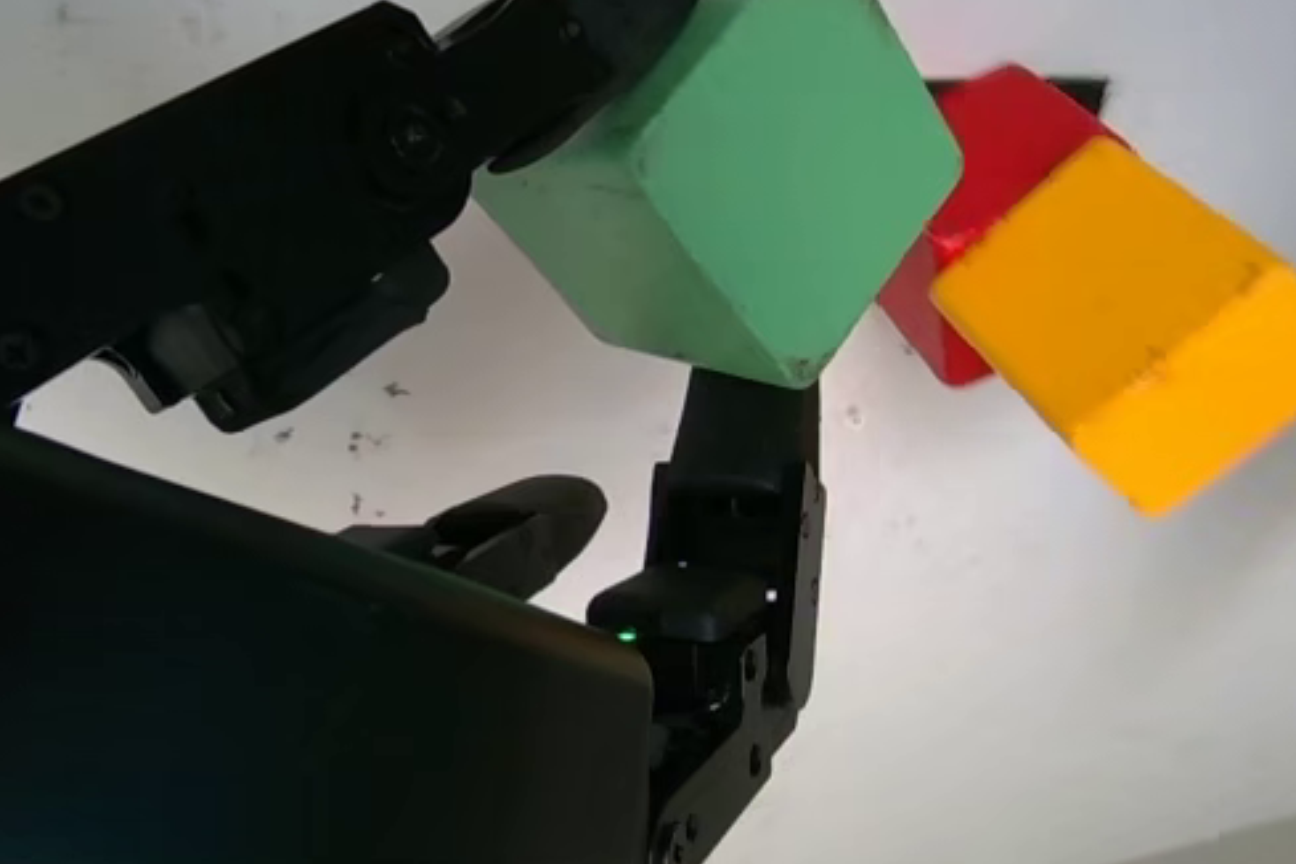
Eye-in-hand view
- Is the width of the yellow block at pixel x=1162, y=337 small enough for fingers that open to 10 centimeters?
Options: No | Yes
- Yes
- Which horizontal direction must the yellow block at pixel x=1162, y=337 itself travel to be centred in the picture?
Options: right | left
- left
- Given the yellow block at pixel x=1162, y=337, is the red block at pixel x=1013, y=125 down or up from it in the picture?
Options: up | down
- up
